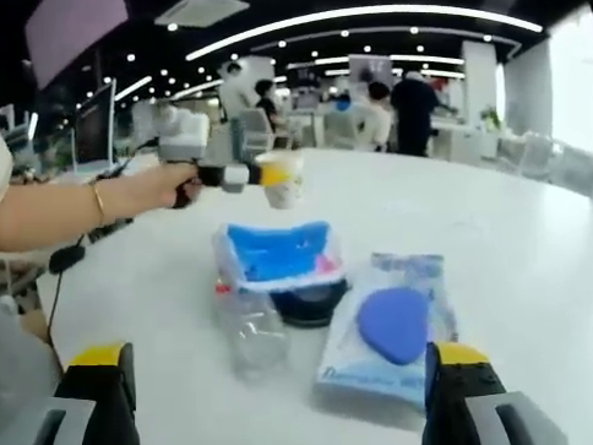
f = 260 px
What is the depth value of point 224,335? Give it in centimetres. 25.0 centimetres
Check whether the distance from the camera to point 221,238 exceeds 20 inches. no
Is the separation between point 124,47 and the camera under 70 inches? no
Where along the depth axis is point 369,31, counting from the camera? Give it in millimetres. 3987 millimetres
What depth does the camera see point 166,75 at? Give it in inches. 167.4 inches
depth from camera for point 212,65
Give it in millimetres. 4418 millimetres
